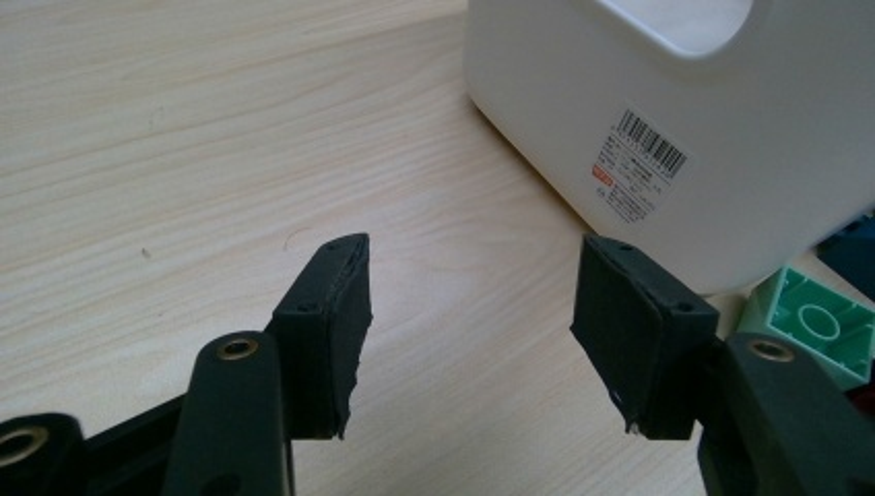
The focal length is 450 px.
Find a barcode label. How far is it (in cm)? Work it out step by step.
Location: (632, 129)
Edges: (621, 121), (680, 169)
Size in pixels = sqrt((680 - 621)**2 + (169 - 121)**2) = 76 px
Actual size ~ 2.4 cm
Distance = focal length * actual size / size in pixels = 450 * 2.4 / 76 = 14.2 cm
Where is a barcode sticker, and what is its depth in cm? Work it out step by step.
Location: (638, 164)
Edges: (602, 145), (665, 193)
Size in pixels = sqrt((665 - 602)**2 + (193 - 145)**2) = 79 px
Actual size ~ 2.6 cm
Distance = focal length * actual size / size in pixels = 450 * 2.6 / 79 = 14.8 cm
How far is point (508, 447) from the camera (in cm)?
14.1
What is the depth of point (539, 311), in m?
0.170
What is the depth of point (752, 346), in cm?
6.8
